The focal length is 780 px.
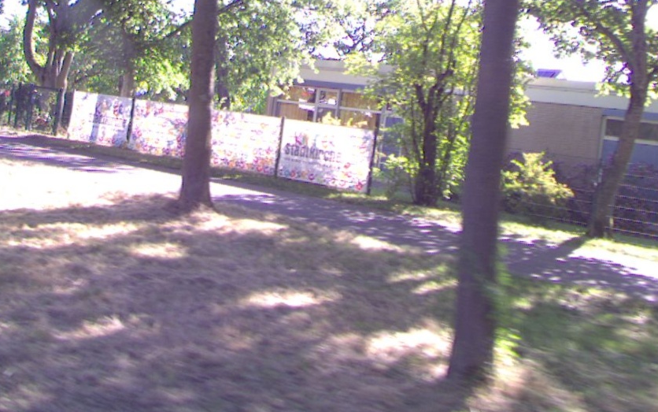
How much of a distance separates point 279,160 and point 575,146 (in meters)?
8.83

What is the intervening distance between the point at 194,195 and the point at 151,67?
41.3 feet

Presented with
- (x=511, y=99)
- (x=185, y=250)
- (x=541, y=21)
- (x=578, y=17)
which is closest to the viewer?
(x=511, y=99)

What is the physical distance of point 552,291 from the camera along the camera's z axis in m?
9.04

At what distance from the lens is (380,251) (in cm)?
990

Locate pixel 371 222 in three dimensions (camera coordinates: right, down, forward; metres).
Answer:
(0.70, 0.25, 13.38)

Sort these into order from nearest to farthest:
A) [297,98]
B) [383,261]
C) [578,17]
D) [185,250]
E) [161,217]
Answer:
1. [185,250]
2. [383,261]
3. [161,217]
4. [578,17]
5. [297,98]

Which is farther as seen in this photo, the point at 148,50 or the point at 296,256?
the point at 148,50

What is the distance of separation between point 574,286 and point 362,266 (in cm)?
261

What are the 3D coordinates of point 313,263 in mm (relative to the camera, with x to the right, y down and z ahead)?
(-181, 588, 8578)

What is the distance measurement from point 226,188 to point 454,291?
813 cm

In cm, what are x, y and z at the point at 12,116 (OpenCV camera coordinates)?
(-1096, -295, 2601)

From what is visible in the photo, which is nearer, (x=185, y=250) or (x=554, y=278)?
(x=185, y=250)

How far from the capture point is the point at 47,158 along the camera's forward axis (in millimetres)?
16785

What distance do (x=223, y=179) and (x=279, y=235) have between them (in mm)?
7754

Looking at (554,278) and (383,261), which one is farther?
(554,278)

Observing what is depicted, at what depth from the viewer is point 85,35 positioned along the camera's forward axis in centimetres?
2379

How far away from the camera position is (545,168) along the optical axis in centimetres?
2028

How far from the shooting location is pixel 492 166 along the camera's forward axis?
4.65m

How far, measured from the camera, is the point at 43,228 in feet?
27.0

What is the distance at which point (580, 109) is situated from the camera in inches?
875

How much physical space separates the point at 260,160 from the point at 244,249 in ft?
34.4

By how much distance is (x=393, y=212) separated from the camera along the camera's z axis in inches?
601
